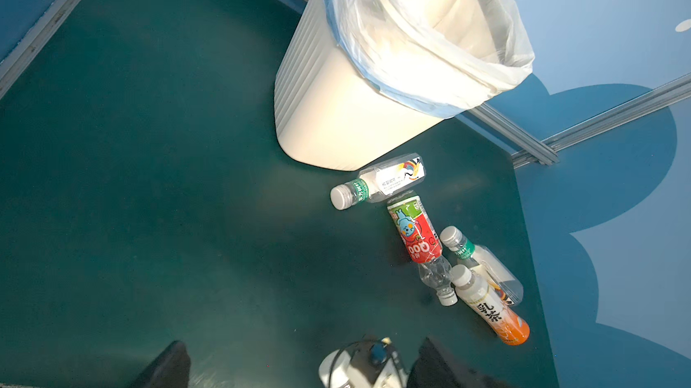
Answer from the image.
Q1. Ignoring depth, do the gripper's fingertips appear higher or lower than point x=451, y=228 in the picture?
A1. lower

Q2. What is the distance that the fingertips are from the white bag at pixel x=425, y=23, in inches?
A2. about 11.0 inches

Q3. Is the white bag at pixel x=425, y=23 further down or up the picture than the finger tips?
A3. up

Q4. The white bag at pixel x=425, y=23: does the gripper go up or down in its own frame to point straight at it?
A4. up

